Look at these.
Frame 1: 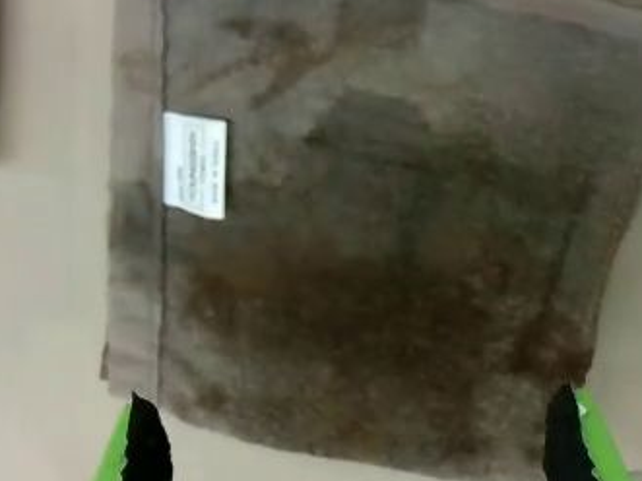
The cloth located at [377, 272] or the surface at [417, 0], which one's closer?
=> surface at [417, 0]
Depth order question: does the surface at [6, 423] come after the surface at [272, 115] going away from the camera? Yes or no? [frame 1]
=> Yes.
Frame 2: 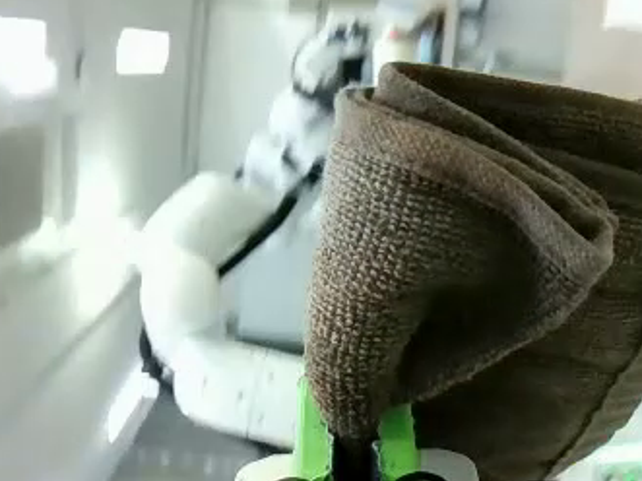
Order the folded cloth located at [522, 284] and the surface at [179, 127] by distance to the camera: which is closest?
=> folded cloth located at [522, 284]
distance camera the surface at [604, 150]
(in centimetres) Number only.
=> 12.9
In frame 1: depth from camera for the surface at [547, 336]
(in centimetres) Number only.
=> 20.3
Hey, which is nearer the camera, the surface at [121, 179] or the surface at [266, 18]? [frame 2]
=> surface at [121, 179]
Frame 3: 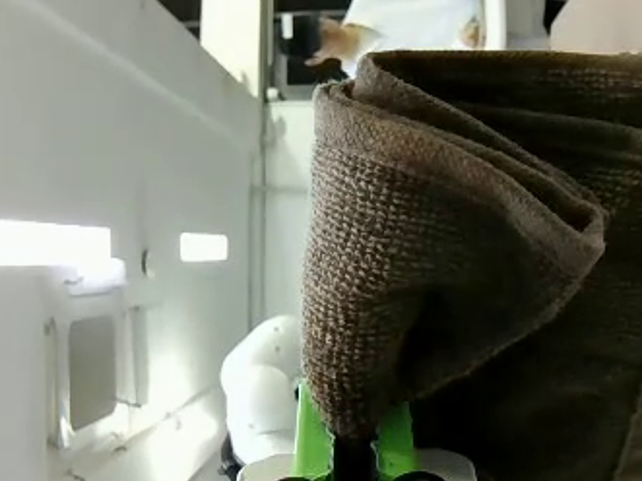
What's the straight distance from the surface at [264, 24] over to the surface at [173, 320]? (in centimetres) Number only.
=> 283.4
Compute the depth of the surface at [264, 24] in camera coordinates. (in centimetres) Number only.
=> 576.8
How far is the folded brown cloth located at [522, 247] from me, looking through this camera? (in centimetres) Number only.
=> 11.2
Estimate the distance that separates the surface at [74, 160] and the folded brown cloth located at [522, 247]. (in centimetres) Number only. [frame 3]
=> 325.4
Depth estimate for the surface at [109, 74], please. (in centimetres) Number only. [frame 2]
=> 389.3
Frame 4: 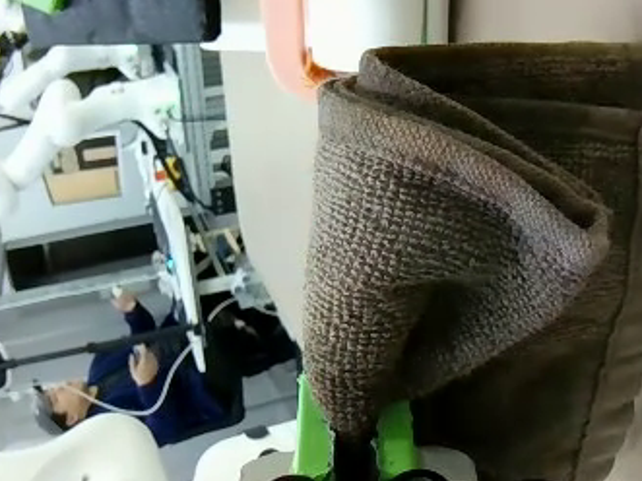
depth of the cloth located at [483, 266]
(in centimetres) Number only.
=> 11.8
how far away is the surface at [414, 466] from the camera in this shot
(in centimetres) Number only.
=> 11.0
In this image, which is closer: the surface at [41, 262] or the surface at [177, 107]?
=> surface at [177, 107]
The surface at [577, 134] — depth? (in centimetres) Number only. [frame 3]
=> 12.6
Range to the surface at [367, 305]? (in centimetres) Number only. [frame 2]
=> 11.7
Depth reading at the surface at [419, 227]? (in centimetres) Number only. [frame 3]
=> 11.2
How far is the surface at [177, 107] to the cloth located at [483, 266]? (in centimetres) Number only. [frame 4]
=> 200.4
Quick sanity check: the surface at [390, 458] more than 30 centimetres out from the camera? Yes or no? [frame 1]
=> No.
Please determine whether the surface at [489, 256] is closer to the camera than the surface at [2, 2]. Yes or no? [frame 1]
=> Yes.
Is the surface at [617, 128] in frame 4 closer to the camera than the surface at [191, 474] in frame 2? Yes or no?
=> Yes.
